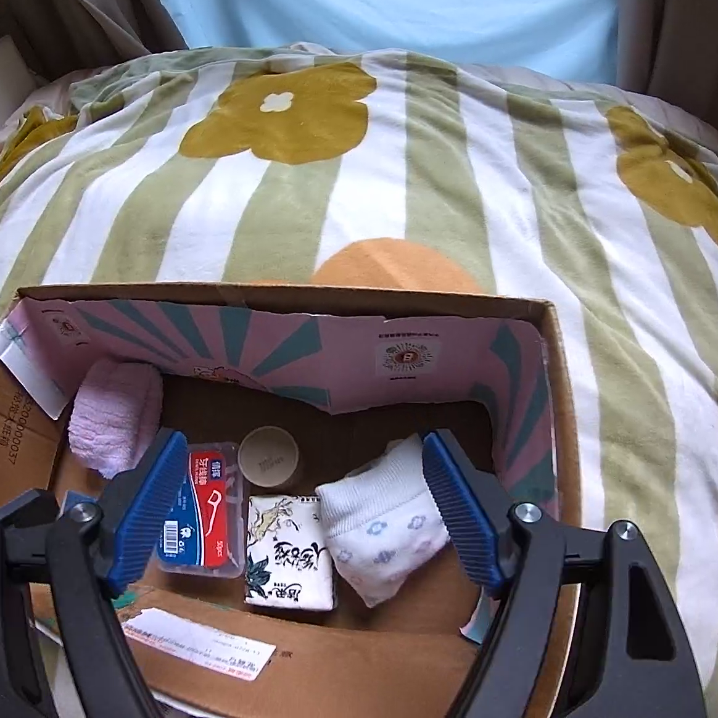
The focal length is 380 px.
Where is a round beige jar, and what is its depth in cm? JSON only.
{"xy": [269, 458], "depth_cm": 20.1}
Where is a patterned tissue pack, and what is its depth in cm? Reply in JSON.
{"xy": [290, 552], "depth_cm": 17.2}
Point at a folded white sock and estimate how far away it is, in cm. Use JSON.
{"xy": [385, 524], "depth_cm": 15.3}
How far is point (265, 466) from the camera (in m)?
0.199
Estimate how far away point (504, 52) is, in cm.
59.2
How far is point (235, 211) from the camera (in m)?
0.329
